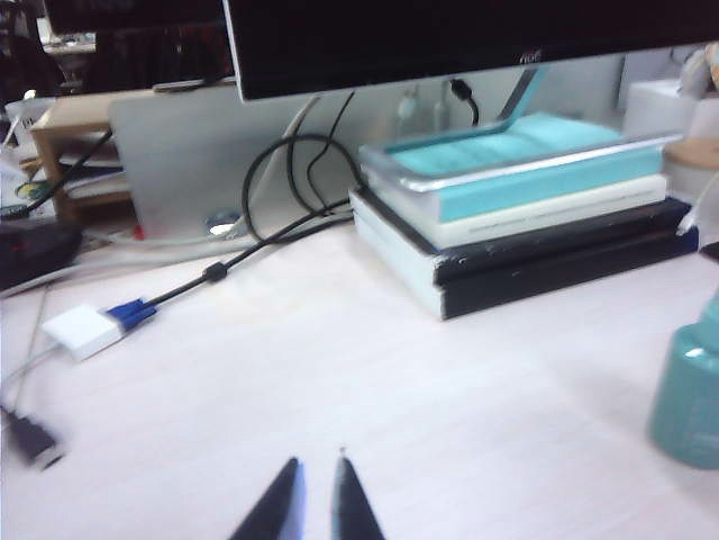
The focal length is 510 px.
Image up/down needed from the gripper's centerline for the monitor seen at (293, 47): up
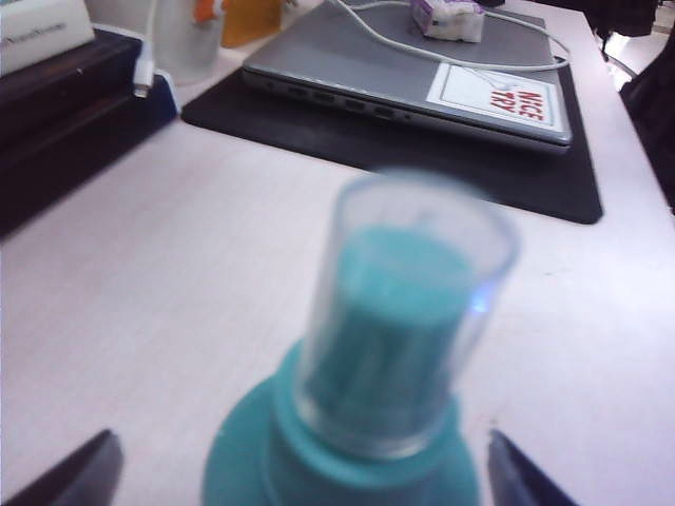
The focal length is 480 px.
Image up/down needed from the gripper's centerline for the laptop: up
